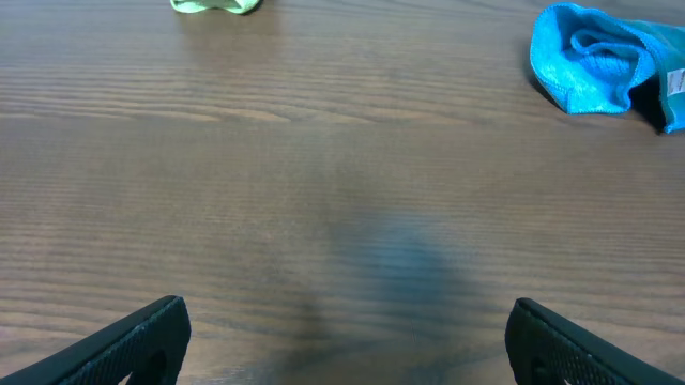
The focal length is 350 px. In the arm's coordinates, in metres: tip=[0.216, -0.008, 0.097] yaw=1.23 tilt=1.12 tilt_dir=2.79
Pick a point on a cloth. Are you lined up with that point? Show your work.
Cloth: at (597, 54)
Spot straight below the gripper: below the image
Error right in the image ≈ 0.233 m
Error up in the image ≈ 0.265 m
Image right, in the arm's axes = (cos(yaw), sin(yaw)) = (cos(1.23), sin(1.23)) = (0.334, 0.942)
Image up, in the arm's axes = (-sin(yaw), cos(yaw)) = (-0.942, 0.334)
Move = error right × image right + error up × image up = 0.233 × (0.334, 0.942) + 0.265 × (-0.942, 0.334) = (-0.172, 0.308) m
Target = tip + move = (0.216, -0.008) + (-0.172, 0.308) = (0.044, 0.300) m
Length of the move = √((-0.172)² + 0.308²) = 0.353 m
Lined up (within 0.02 m)? 0.353 ≥ 0.02, so no
